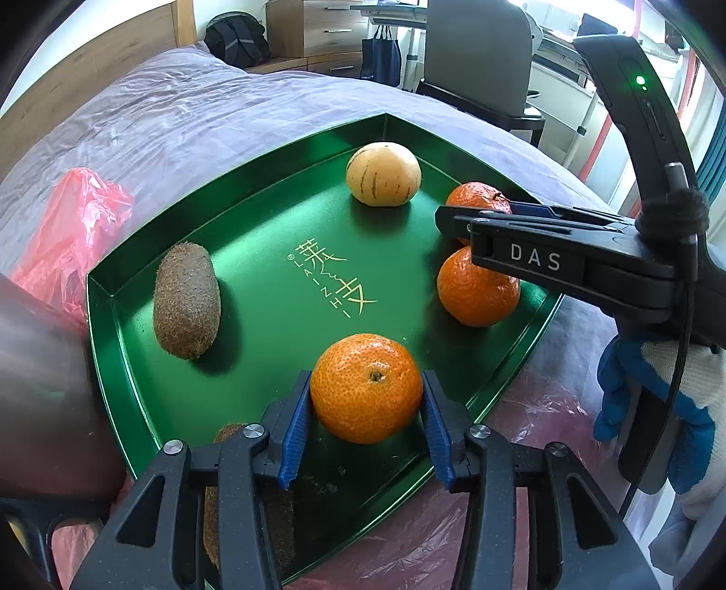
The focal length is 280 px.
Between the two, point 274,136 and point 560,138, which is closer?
point 274,136

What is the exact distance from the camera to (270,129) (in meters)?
0.257

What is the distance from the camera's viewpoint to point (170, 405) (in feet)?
0.387

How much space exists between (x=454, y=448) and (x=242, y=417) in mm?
101

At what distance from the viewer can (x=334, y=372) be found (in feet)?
0.318

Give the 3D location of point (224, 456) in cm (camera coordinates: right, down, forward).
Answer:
(-3.6, 3.9, 5.9)

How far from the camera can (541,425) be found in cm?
10.9

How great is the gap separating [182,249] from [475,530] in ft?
0.571

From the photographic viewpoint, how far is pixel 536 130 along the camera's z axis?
2.701ft

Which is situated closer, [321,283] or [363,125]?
[321,283]

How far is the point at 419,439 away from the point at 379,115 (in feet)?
0.868

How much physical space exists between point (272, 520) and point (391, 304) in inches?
4.81

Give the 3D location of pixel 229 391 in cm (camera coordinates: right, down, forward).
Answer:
(-6.8, 4.3, 12.5)

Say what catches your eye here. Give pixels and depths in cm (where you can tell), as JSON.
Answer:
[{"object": "fuzzy brown kiwi", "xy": [187, 300], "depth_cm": 11.7}, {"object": "wrinkled purple bedsheet", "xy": [204, 105], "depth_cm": 35.3}, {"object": "crumpled red plastic bag", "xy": [68, 227]}, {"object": "shallow green metal tray", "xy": [272, 363], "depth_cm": 13.4}]

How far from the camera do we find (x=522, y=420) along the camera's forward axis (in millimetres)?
112

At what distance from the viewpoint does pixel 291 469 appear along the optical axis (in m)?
0.068

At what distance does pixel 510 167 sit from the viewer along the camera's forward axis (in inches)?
9.26
